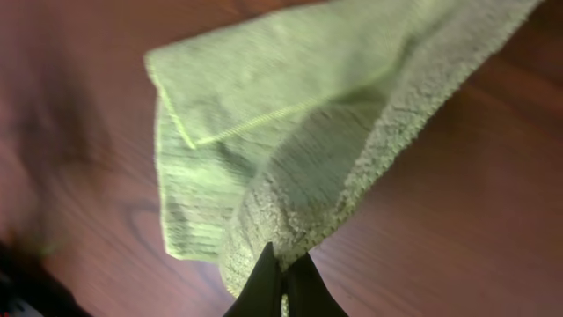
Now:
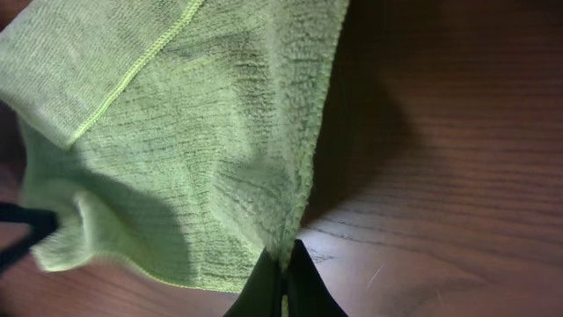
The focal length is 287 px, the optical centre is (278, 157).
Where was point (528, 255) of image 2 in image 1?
out of view
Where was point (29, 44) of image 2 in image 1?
[215, 59]
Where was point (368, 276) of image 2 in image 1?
out of view
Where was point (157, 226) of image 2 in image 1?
hidden
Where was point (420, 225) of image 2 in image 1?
out of view
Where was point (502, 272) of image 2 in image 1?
out of view
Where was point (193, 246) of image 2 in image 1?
hidden
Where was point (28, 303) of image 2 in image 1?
[76, 255]
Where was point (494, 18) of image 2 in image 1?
out of view
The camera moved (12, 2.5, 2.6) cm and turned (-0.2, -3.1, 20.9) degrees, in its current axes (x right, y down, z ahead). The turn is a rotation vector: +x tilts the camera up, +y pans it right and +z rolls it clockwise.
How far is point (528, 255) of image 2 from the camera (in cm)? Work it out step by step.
Match in image 1: out of view, so can't triangulate
Estimated depth ≈ 15.2 cm
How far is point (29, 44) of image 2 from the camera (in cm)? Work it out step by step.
Match in image 1: (215, 59)
Lens distortion: small
With the camera's turn undone = (215, 59) rotated by (0.2, 3.1, -20.9) degrees = (200, 85)
Disparity in x = 200 - 29 = 171 px
Pixels from centre = 200 - 278 = -78 px
Depth = (focal length * move right - pixels from centre * move ahead) / disparity = (287 * 12 - (-78) * 2.6) / 171 = (3444 - (-202.8)) / 171 = 3646.8 / 171 = 21.3 cm
